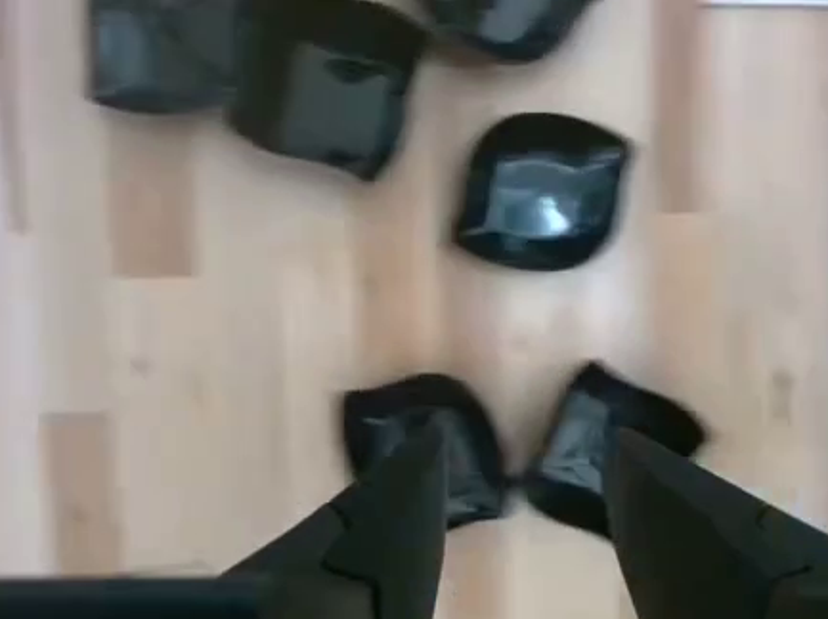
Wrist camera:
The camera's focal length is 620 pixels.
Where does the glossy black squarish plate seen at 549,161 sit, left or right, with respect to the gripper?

right

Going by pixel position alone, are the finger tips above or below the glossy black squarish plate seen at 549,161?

below

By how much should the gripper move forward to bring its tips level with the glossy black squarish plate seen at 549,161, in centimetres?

26

